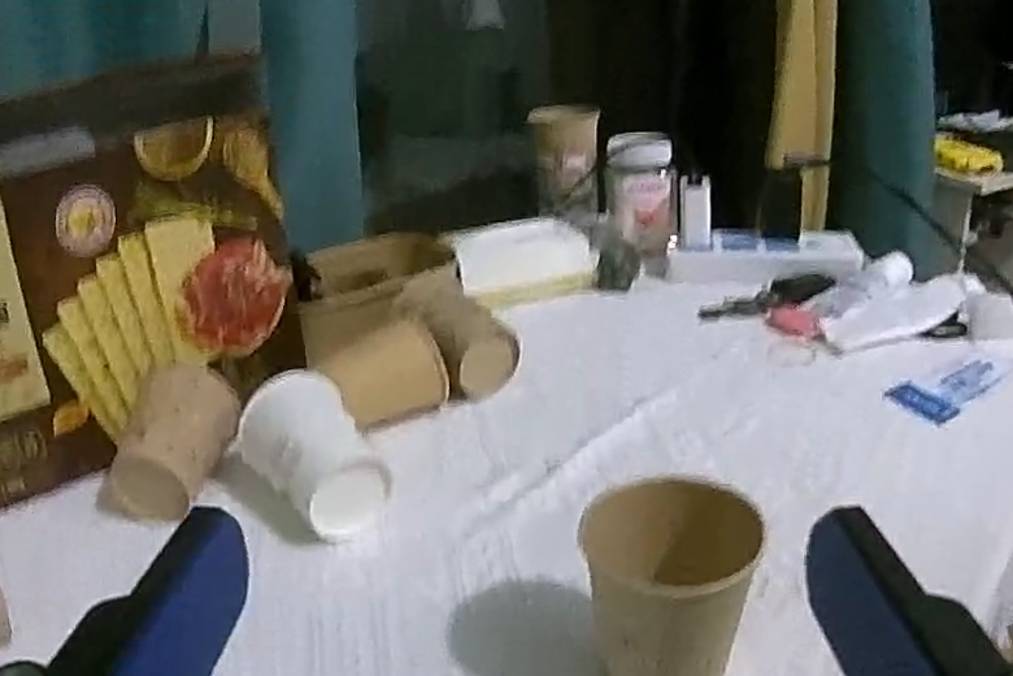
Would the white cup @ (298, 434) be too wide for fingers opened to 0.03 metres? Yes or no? yes
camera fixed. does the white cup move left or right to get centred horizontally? right
